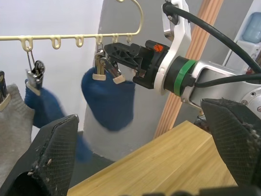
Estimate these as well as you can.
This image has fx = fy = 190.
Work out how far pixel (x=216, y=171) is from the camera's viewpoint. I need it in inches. 19.1 in
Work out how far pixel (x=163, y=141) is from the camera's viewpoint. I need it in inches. 21.4 in
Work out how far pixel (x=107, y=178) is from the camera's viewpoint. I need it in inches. 14.8 in
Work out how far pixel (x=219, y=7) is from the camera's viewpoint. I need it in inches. 18.4 in
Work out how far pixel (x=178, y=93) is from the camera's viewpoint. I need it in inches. 8.9 in
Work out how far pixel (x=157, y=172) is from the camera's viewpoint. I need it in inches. 17.0 in
